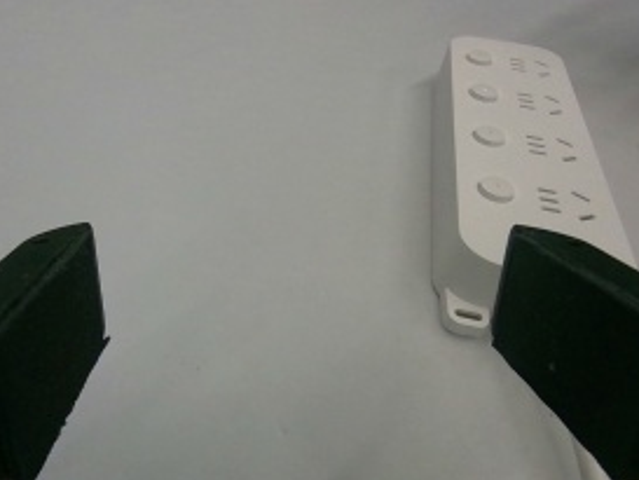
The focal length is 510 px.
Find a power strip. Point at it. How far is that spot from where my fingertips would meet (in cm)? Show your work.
Where the fingertips would meet: at (307, 285), depth ≈ 11.2 cm
Power strip: at (516, 165), depth ≈ 23.4 cm
Forward = object depth - fingertip depth = 23.4 - 11.2 = 12.2 cm
Right of the fingertips ≈ 10.7 cm
Down from the fingertips ≈ -5.4 cm
Straight-line distance = √(forward² + right² + down²) = √(12.2² + 10.7² + (-5.4)²) = 17.1 cm
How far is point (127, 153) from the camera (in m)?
0.277
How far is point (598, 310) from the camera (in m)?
0.078
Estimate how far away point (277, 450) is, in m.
0.170
